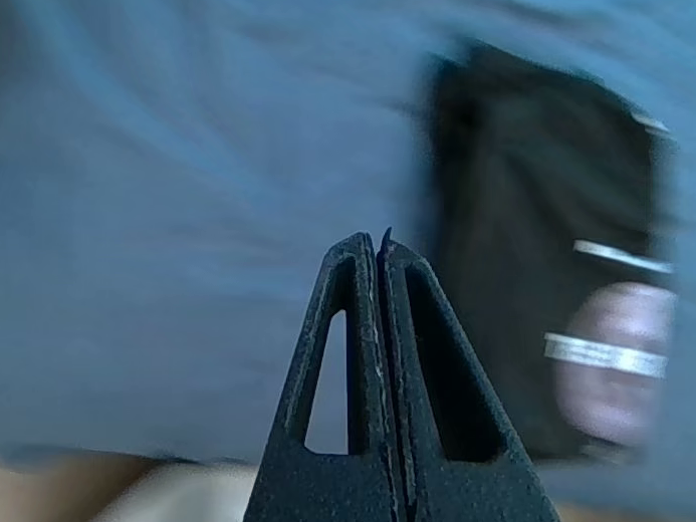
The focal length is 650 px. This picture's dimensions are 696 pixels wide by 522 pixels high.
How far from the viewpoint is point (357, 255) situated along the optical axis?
11.8 centimetres

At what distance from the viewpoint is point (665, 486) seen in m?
0.615

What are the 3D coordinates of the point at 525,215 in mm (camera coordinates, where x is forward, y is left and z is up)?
(492, -130, 33)

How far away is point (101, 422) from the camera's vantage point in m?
0.385

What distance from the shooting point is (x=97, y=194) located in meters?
0.366

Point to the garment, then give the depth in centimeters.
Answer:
[526, 251], 49.3 centimeters

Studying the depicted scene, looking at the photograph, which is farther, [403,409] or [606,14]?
[606,14]

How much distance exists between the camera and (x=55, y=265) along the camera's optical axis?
35.8cm

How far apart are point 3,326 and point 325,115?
241 millimetres

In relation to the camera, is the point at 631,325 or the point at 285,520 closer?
the point at 285,520

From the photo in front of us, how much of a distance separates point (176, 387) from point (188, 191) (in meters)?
0.120

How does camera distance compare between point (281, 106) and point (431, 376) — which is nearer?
point (431, 376)

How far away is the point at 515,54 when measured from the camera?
0.544 metres

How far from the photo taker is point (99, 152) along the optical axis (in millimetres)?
368

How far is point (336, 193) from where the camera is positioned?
1.453 ft

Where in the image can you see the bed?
[126,161]

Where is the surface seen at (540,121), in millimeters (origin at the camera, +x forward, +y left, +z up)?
(506, -145, 105)

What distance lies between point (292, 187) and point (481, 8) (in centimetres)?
23.0

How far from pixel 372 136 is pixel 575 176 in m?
0.171
